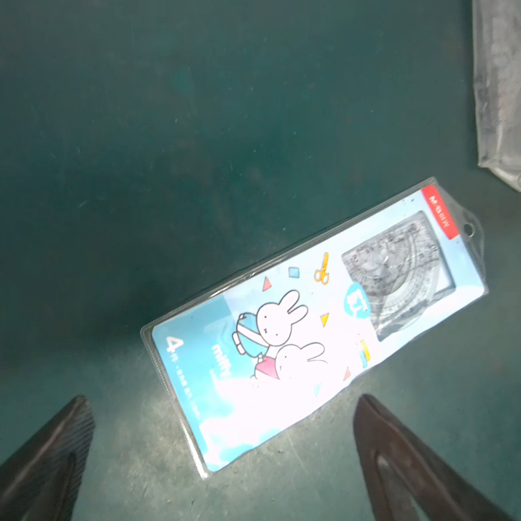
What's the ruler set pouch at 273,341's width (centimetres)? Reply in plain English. The true width of the ruler set pouch at 273,341 is 8.8 cm.
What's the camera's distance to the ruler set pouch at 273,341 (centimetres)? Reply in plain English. The depth of the ruler set pouch at 273,341 is 17.2 cm.
